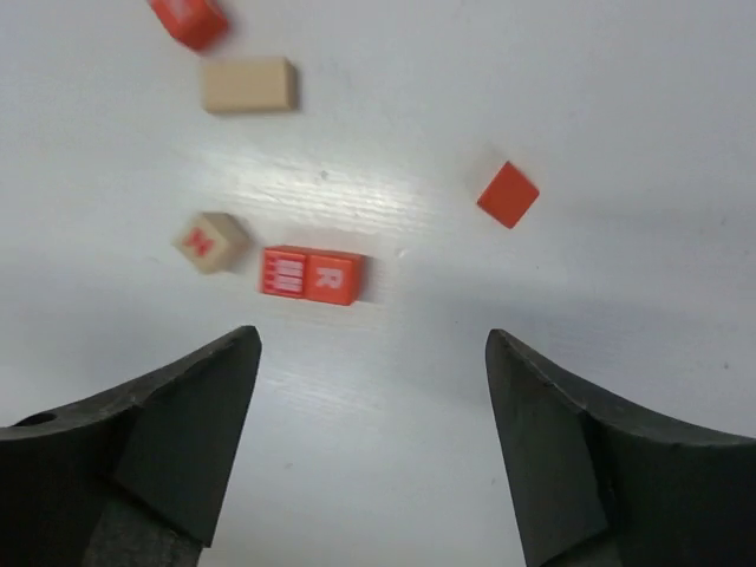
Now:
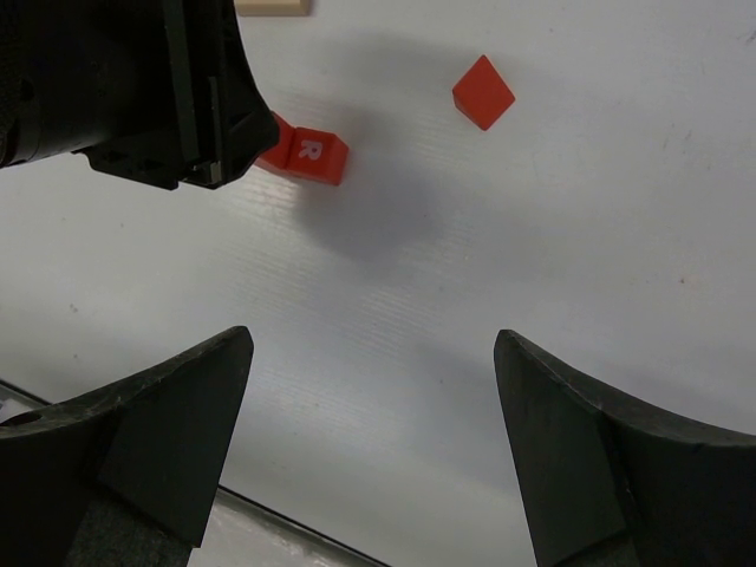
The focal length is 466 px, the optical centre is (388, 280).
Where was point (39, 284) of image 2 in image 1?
hidden
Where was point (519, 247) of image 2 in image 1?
[558, 346]
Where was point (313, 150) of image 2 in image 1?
[333, 278]
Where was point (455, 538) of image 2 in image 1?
out of view
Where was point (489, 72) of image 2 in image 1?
[514, 175]
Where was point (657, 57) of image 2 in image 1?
[685, 137]
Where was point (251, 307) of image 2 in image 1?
[285, 427]
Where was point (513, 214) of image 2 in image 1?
[549, 313]
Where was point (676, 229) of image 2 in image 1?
[716, 315]
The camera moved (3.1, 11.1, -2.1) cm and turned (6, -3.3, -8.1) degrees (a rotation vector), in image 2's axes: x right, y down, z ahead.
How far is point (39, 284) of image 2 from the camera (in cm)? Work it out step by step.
Same point in image 1: hidden, so can't triangulate
Depth by eye ≈ 39.3 cm
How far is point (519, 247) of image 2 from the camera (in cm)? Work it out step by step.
Same point in image 1: (558, 346)
Lens distortion: small
Corrected for the turn = (558, 346) rotated by (-6, 3.3, 8.1) degrees = (578, 425)
Parallax in y = 425 - 247 = 178 px
Pixels from centre = 425 - 280 = 145 px
Depth = (focal length * move down - pixels from centre * move ahead) / parallax = (466 * 11.1 - 145 * (-2.1)) / 178 = (5172.6 - (-304.5)) / 178 = 5477.1 / 178 = 30.8 cm
